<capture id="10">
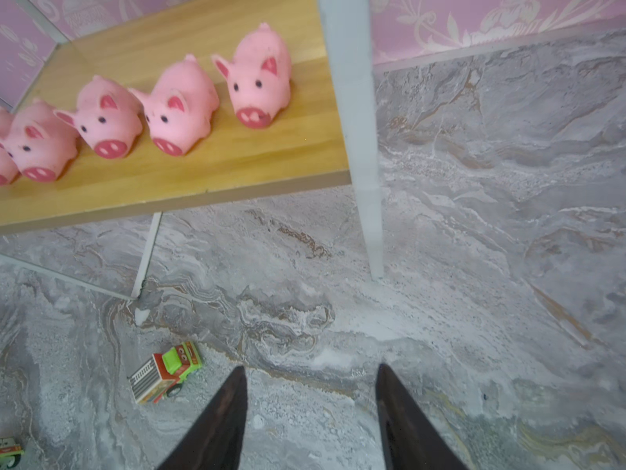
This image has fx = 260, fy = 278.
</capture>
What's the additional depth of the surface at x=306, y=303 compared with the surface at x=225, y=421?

The gap is 189 millimetres.

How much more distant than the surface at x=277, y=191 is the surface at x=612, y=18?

By about 192 millimetres.

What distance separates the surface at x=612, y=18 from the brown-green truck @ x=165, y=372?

About 623 millimetres, straight-line.

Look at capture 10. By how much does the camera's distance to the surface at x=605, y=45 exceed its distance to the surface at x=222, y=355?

That's about 40 millimetres.

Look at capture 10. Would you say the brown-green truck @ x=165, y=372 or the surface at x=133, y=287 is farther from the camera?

That's the surface at x=133, y=287.

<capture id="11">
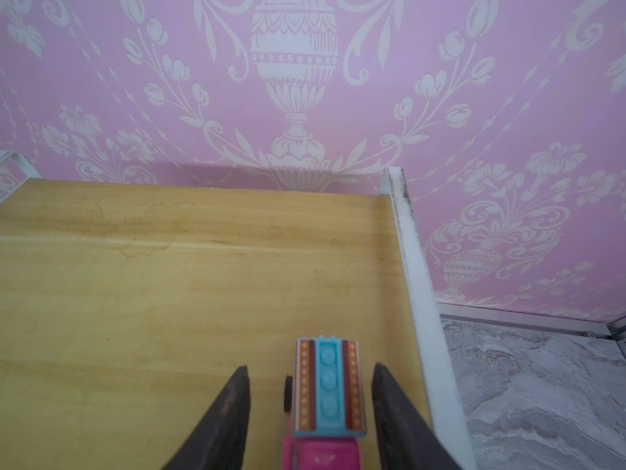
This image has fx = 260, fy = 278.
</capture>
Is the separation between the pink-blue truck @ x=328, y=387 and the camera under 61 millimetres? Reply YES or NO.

NO

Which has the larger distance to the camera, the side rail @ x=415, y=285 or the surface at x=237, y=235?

The surface at x=237, y=235 sits farther back.

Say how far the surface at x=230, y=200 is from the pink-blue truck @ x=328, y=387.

Around 141 millimetres, point to point.

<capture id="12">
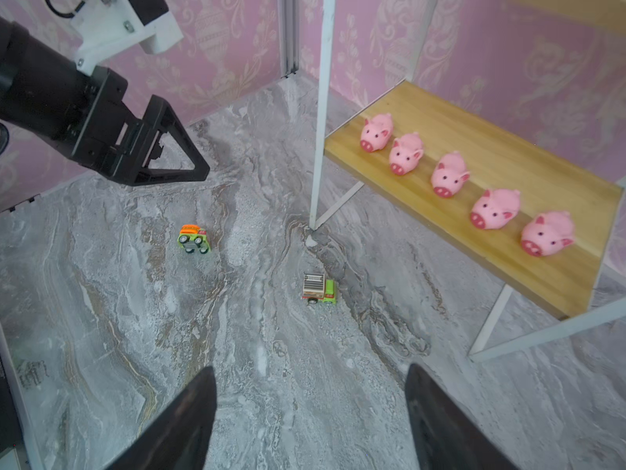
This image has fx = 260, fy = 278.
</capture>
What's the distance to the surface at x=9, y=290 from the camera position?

Close to 367 millimetres.

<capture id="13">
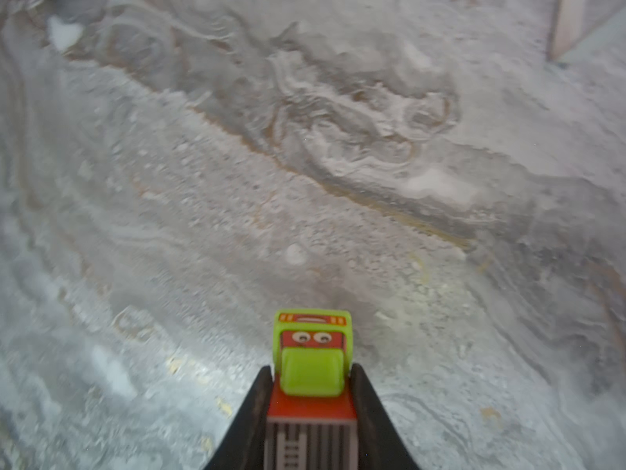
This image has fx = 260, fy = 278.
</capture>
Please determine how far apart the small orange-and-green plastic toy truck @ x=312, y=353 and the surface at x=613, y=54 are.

I get 201 millimetres.

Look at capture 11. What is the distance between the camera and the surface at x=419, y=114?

It's 269 millimetres away.

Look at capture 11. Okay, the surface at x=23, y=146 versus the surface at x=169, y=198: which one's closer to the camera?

Closer: the surface at x=169, y=198

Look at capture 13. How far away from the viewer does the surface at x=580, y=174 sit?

134 millimetres or so.

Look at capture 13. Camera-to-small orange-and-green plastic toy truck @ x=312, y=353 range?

Approximately 84 millimetres.

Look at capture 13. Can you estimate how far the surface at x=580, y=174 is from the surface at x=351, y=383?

Roughly 149 millimetres.

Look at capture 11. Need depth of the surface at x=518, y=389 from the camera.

Looks like 430 millimetres.

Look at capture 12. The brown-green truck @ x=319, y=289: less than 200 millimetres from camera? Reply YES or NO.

NO

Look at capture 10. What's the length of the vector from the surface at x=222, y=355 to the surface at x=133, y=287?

Around 148 millimetres, point to point.

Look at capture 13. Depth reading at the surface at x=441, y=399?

I'd say 134 millimetres.

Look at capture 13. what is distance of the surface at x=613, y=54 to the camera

It's 135 millimetres away.

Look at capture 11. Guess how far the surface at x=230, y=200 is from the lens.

About 193 millimetres.

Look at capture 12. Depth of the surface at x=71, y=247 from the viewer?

Looks like 406 millimetres.

